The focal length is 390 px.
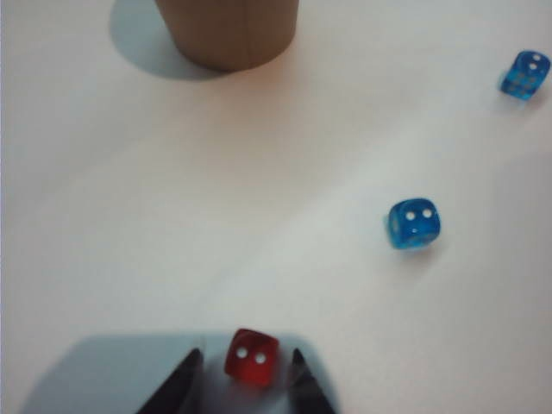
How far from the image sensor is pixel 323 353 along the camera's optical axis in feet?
0.351

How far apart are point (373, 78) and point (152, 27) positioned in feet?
0.310

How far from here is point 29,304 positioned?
0.115m

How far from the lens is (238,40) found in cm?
13.8

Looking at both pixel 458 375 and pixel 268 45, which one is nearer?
pixel 458 375

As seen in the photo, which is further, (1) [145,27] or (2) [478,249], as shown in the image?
(1) [145,27]

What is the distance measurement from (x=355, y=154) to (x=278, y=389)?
0.078m

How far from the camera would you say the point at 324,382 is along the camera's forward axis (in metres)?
0.104

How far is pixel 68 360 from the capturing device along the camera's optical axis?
4.25 inches

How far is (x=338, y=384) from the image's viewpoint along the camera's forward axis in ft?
0.339

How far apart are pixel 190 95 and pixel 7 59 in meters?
0.080

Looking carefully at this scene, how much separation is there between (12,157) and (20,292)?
2.00 inches

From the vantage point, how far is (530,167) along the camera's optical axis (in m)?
0.130

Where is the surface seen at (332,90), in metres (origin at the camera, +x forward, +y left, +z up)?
(0.148, -0.018, 0.044)

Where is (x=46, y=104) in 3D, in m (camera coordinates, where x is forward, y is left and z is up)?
(0.148, 0.089, 0.039)

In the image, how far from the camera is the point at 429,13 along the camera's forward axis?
16.4 centimetres

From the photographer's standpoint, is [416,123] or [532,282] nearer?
[532,282]
